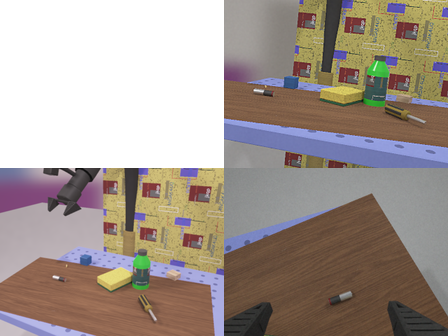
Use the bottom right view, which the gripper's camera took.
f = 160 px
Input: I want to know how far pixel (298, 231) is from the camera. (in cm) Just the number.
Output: 39.7
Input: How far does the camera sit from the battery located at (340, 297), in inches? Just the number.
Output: 12.9
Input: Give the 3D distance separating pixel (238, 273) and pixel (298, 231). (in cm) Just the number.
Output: 16.7
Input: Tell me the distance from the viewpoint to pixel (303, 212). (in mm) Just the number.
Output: 1461
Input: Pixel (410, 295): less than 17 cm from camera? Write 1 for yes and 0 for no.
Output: 0
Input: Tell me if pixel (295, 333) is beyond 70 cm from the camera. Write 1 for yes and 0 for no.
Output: 0
